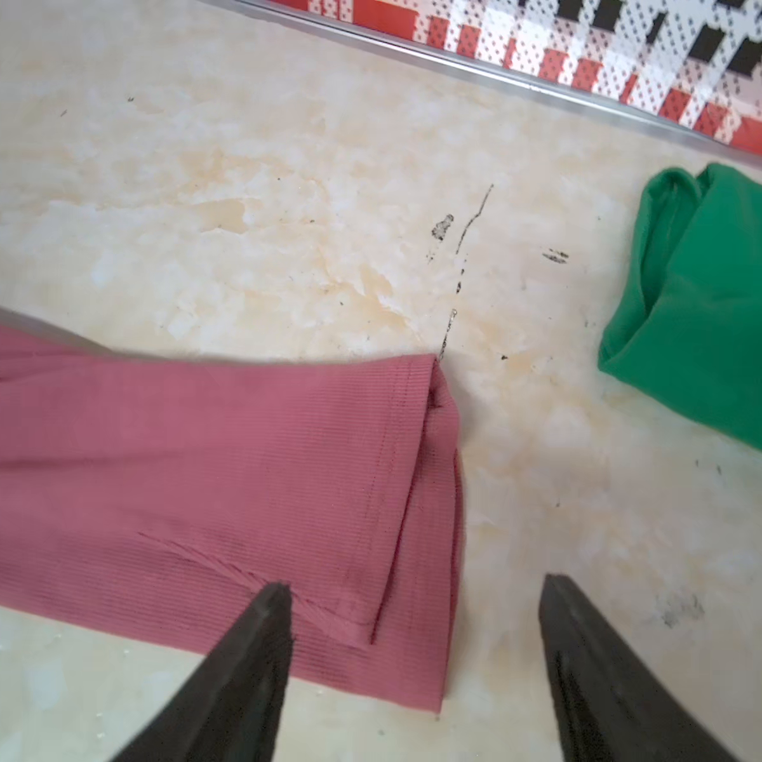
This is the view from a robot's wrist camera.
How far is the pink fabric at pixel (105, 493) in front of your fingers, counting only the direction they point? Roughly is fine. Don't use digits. nine centimetres
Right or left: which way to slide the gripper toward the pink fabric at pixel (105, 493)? left
